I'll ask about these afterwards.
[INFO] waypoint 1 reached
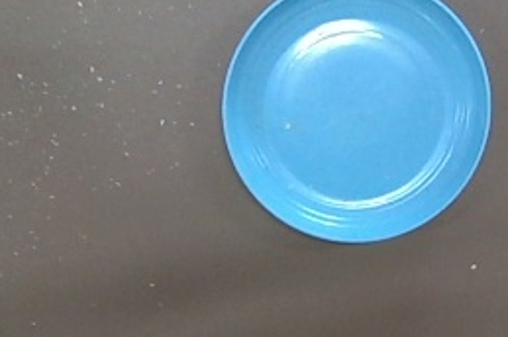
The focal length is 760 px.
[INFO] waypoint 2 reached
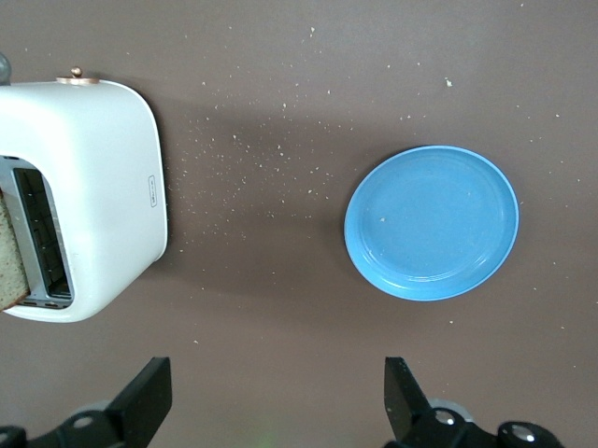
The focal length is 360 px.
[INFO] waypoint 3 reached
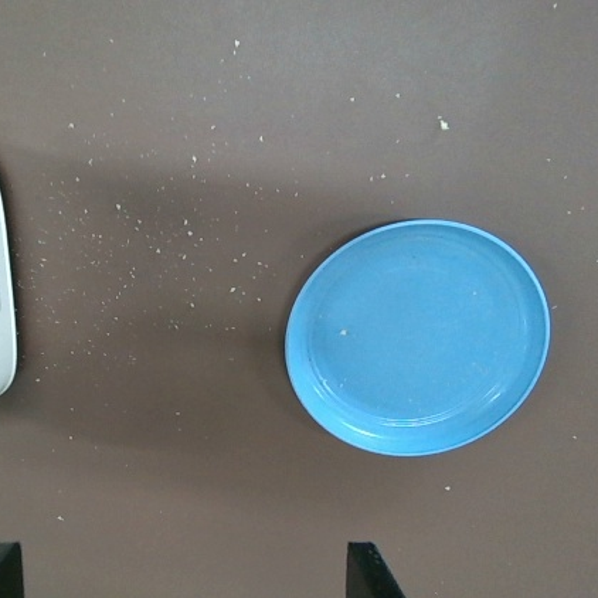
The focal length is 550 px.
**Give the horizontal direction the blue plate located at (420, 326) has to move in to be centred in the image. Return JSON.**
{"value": "left"}

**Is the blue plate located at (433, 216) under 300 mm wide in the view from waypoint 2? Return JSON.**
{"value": true}

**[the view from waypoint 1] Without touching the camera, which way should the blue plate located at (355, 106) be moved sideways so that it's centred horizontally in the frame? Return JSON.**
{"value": "left"}

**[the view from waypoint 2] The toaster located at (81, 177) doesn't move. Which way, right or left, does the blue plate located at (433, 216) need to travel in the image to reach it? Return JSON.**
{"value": "left"}

